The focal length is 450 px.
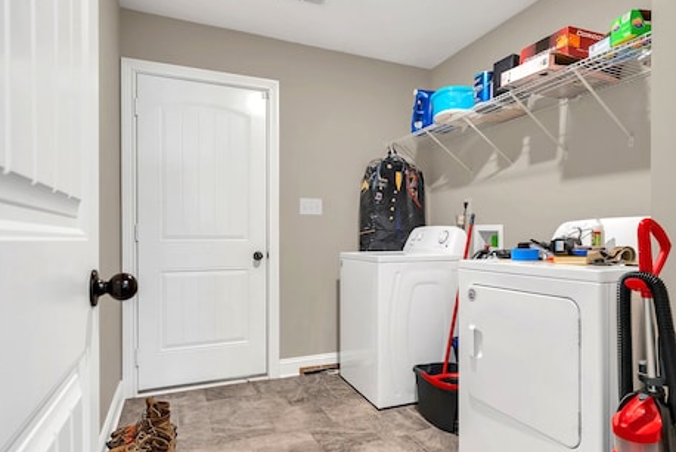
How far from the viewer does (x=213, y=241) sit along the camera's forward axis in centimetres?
324

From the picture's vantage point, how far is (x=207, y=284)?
322 cm

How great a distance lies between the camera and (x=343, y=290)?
317 centimetres

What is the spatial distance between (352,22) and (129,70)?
1472 mm

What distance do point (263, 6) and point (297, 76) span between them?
0.59 meters

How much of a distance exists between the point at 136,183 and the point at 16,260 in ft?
9.36

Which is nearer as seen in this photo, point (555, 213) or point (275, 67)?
point (555, 213)

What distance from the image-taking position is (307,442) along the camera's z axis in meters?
2.24

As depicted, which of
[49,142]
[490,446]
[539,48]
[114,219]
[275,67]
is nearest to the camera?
[49,142]

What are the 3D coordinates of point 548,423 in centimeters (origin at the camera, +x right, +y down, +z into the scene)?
(72, 67, 145)

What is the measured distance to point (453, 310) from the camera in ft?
8.77

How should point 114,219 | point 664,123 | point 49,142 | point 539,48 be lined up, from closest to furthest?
point 49,142 < point 664,123 < point 539,48 < point 114,219

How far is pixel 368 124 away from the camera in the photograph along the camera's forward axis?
3.68 m

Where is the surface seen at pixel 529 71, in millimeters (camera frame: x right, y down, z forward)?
(961, -768, 2229)

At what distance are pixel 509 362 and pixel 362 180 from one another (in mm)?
2210

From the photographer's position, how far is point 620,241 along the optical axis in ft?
6.25

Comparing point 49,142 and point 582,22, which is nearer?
point 49,142

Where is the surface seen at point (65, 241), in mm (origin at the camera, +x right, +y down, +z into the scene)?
(-340, 21, 605)

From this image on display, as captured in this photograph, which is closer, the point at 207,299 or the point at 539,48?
the point at 539,48

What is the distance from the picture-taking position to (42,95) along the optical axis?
1.73ft

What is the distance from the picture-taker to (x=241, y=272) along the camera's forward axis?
3.30 metres

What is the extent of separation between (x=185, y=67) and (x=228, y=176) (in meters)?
0.77

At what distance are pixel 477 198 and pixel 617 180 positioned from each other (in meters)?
1.11
